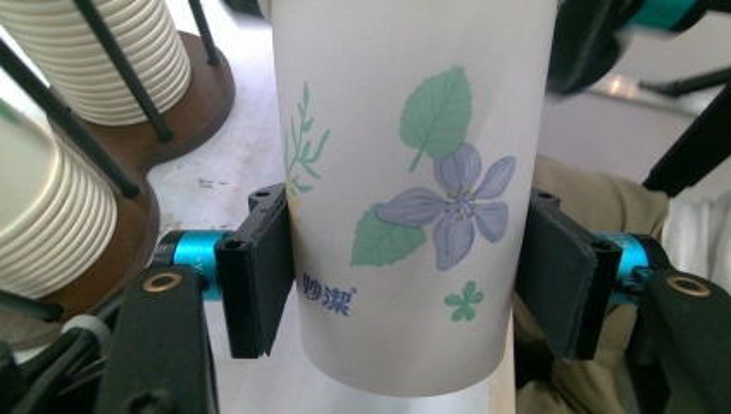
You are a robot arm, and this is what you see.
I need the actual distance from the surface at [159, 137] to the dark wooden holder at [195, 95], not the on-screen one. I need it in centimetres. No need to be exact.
Around 4 cm, point to point.
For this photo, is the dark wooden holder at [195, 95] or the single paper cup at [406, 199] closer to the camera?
The single paper cup, I think.
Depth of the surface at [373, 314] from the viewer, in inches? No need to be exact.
The depth is 3 in.
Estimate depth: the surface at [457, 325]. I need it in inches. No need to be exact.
I'd say 3 in.
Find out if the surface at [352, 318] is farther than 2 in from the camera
Yep
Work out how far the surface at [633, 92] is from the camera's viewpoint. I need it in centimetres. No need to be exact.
Looks like 115 cm.
